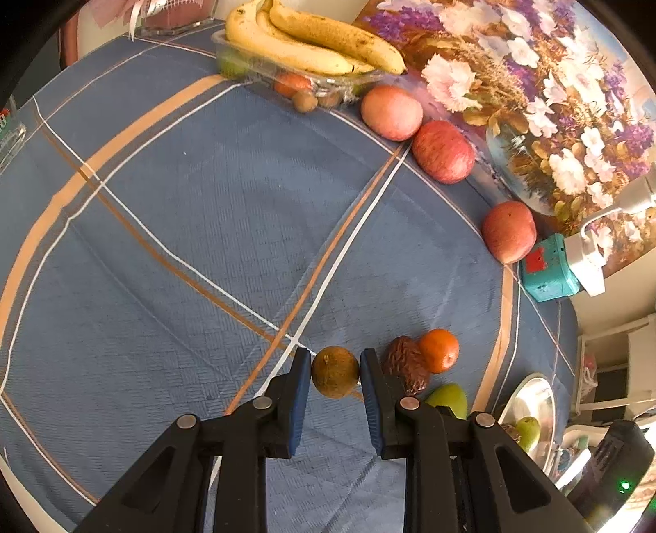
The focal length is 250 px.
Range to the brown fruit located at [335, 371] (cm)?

11.2 cm

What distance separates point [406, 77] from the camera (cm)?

22.5 cm

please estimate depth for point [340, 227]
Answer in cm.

19.3 cm

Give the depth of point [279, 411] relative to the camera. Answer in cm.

7.4 cm

